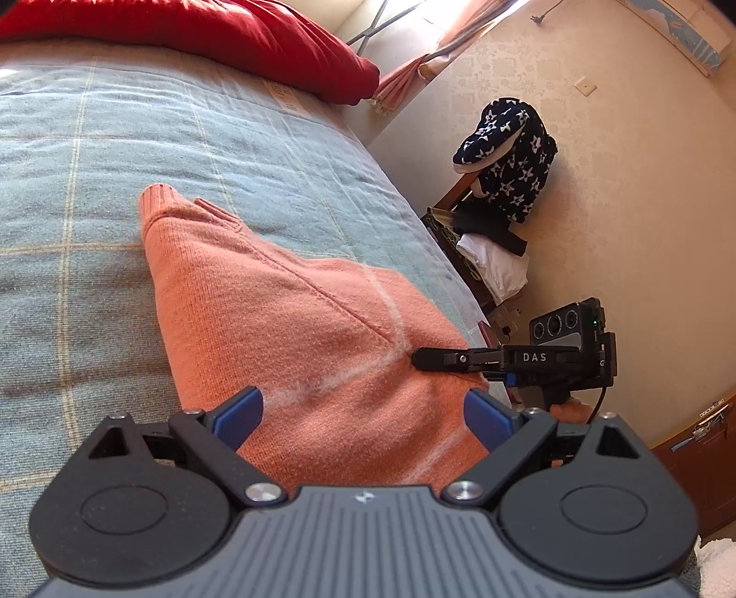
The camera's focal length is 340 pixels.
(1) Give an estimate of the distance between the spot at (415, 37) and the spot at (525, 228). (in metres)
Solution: 1.39 metres.
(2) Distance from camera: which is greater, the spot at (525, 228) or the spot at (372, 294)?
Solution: The spot at (525, 228).
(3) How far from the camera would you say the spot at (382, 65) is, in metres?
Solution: 1.76 metres.
